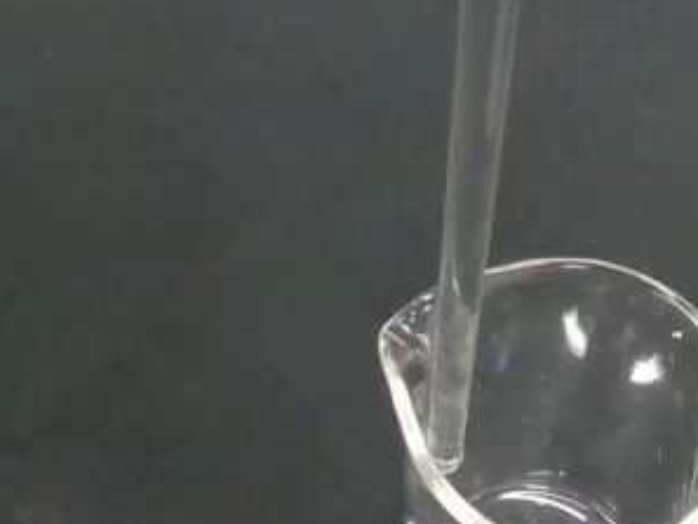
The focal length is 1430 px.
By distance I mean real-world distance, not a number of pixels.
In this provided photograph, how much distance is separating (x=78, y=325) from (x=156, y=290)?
2.4 centimetres

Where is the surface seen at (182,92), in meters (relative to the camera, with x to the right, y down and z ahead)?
(-0.053, -0.054, 0.459)

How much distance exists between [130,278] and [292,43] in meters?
0.104

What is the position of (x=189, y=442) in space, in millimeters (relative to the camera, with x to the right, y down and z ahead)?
(-43, 48, 385)

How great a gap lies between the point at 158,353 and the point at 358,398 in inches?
2.26

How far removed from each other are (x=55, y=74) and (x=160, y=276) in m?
0.090

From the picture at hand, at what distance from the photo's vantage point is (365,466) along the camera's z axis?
38.0 centimetres

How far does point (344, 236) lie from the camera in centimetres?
42.4

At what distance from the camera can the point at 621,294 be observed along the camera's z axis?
0.299m

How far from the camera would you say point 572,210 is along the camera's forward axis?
1.407 ft

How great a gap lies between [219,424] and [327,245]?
6.6 cm

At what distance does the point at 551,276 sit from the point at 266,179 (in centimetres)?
15.5

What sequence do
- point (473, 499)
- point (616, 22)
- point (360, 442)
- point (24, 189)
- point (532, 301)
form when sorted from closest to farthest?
point (532, 301)
point (473, 499)
point (360, 442)
point (24, 189)
point (616, 22)

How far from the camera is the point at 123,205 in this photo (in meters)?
0.433

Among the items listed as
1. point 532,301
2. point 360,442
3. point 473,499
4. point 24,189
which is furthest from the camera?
point 24,189

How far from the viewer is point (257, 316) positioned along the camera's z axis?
408 mm

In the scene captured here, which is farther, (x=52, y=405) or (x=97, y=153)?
(x=97, y=153)

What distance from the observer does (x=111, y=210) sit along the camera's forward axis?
43.2cm

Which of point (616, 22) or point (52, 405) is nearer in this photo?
point (52, 405)

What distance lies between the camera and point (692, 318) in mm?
290

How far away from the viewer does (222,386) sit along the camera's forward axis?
1.297 feet

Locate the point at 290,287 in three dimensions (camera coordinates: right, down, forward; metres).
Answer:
(-0.017, 0.007, 0.414)

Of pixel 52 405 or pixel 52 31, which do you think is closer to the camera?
pixel 52 405
